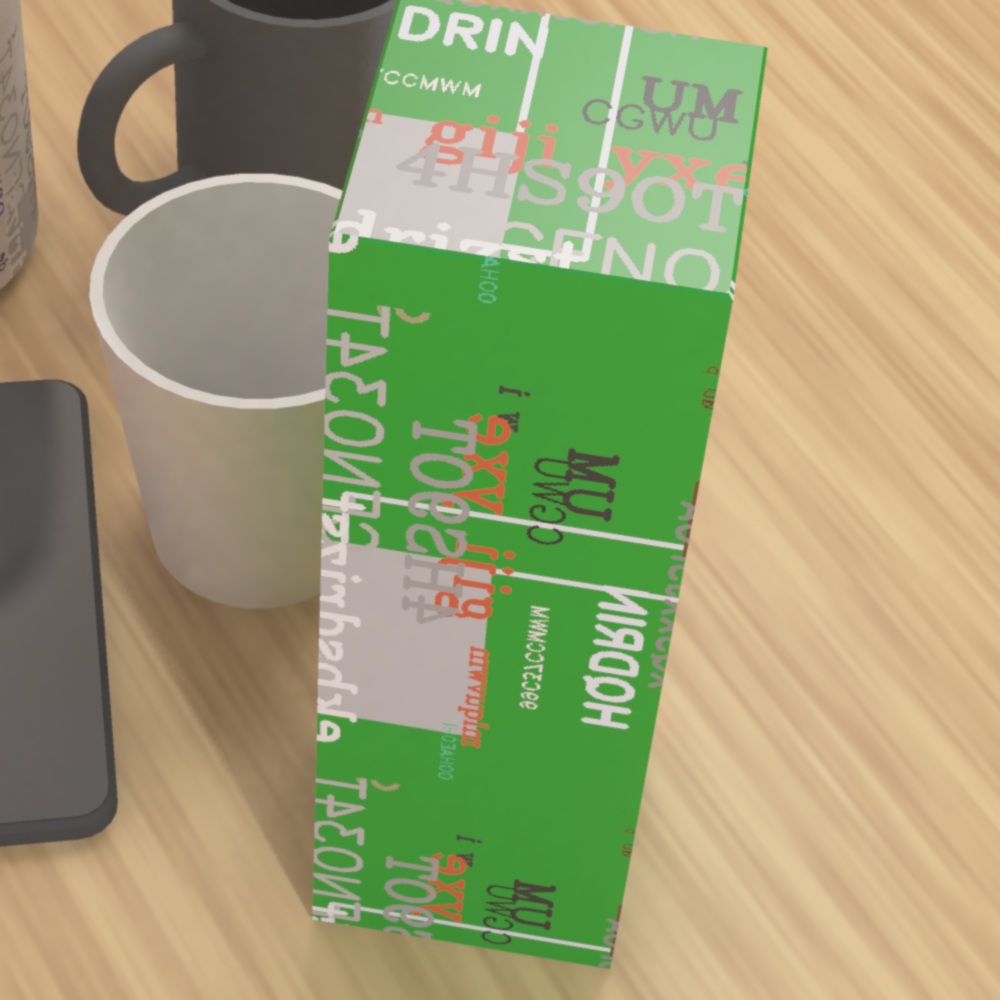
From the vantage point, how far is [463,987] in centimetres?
61.2

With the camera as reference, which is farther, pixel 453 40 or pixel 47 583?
pixel 47 583

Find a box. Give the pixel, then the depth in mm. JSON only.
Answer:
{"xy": [515, 460], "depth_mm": 493}

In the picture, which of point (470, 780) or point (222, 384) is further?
point (222, 384)

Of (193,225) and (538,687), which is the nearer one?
(538,687)

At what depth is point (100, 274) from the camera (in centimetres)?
63.1

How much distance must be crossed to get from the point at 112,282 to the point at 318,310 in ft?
0.197

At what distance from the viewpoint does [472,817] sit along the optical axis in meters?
0.580

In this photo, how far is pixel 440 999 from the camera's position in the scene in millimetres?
609

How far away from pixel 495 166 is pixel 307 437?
16.0 centimetres

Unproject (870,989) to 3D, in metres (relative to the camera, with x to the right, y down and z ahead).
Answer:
(0.084, 0.112, 0.618)

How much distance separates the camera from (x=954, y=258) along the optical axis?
77.9 cm

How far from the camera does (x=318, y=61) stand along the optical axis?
2.298 feet

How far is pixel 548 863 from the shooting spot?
0.588 metres

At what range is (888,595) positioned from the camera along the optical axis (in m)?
0.695

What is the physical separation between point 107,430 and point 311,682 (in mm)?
99

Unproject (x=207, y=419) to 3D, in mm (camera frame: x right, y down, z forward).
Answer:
(-66, -18, 612)

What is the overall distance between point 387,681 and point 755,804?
137 mm
